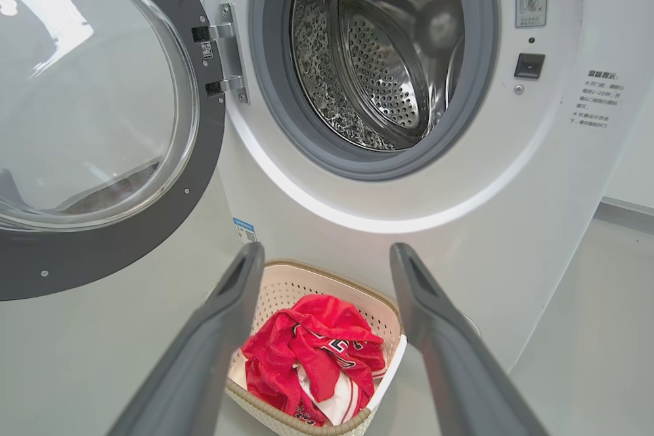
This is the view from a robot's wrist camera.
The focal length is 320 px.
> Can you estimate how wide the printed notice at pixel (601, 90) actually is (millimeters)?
31 mm
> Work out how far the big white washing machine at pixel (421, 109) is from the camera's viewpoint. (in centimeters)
69.2 cm
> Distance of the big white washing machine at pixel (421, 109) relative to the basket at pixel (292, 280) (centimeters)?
46.2 cm
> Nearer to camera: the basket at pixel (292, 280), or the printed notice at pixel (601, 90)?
The printed notice
